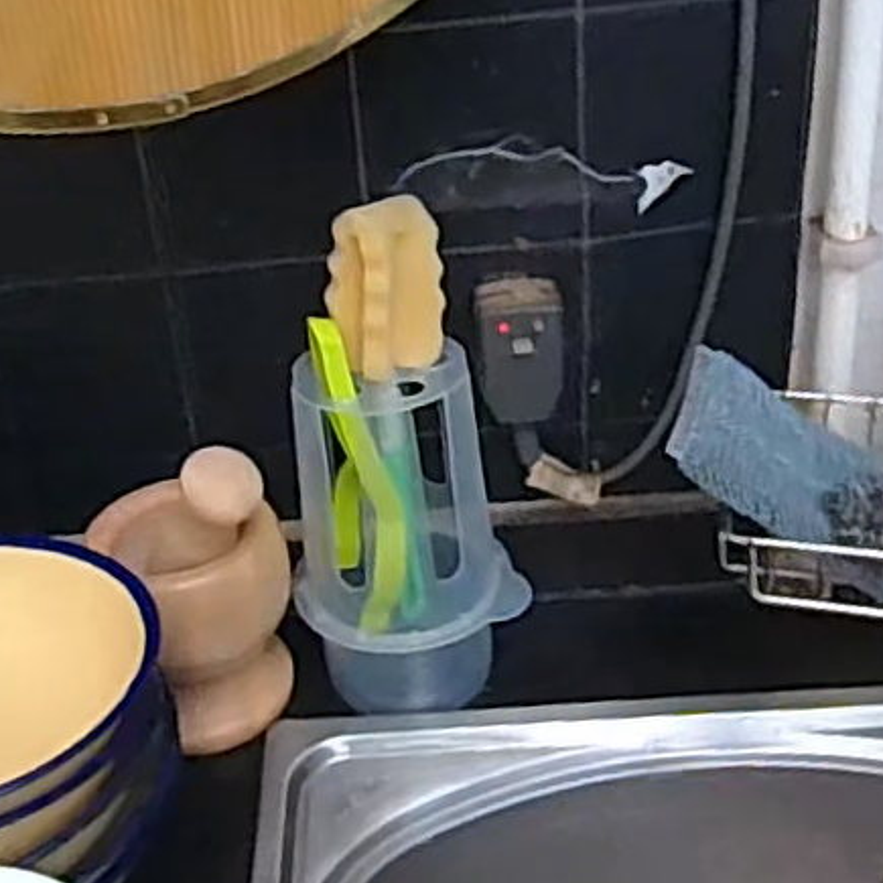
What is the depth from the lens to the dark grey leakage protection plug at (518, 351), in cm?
60.6
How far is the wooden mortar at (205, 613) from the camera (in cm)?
61.2
